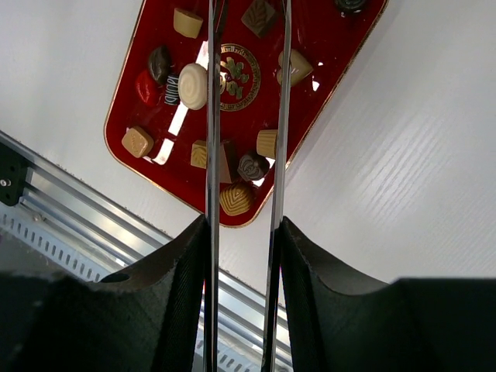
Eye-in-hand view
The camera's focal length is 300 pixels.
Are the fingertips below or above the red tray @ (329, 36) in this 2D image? below
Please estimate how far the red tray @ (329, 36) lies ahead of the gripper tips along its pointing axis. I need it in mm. 151
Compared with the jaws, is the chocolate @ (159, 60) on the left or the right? left
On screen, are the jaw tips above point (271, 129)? no
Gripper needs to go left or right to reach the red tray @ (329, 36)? right
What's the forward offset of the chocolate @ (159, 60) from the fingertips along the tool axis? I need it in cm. 16.6
